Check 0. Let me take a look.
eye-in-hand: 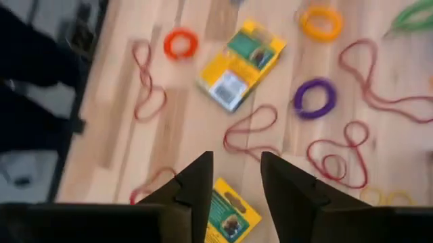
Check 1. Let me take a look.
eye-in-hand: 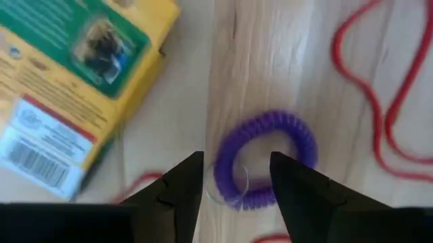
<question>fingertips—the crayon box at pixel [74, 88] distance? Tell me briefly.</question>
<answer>Roughly 83 mm.</answer>
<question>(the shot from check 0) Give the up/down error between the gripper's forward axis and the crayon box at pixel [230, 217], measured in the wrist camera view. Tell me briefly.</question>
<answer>146 mm down in the wrist view.</answer>
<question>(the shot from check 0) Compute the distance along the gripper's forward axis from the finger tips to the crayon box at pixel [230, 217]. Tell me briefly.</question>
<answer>113 mm or so.</answer>
